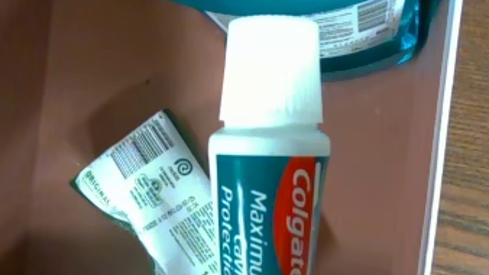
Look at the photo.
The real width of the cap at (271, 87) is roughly 1.5 cm.
